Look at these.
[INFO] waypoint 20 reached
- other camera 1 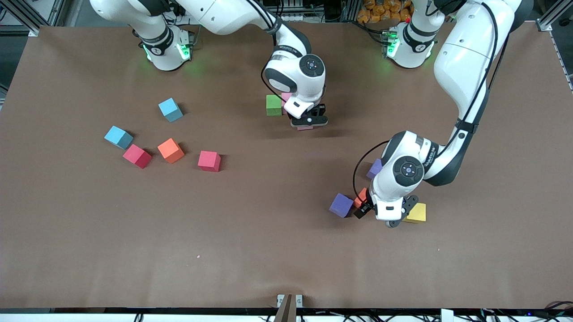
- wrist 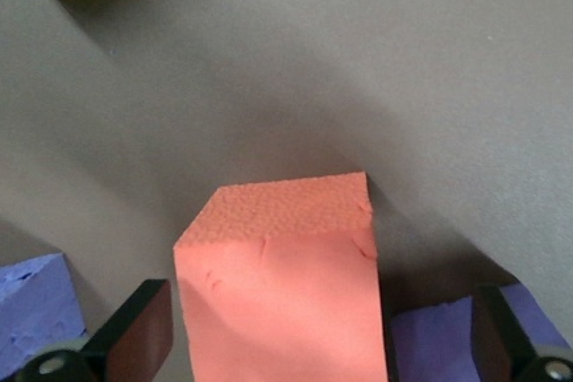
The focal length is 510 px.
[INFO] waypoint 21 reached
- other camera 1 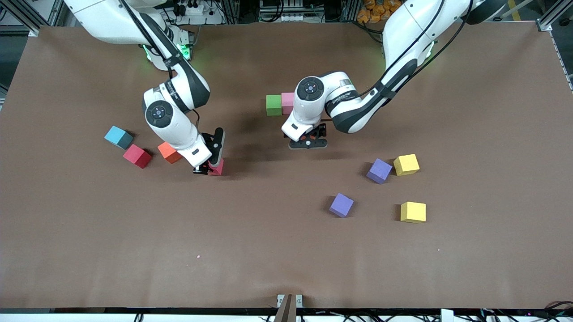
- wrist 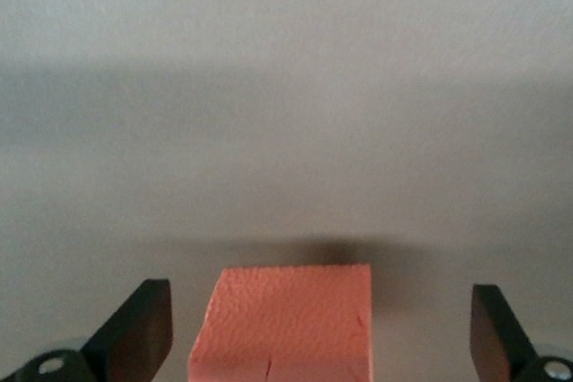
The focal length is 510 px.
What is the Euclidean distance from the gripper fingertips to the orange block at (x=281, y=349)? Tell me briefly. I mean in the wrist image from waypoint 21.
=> About 1.9 cm.
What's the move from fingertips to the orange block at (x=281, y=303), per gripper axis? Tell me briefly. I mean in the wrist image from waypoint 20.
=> The orange block at (x=281, y=303) is 1.1 cm to the left, 0.8 cm up and 1.3 cm back.
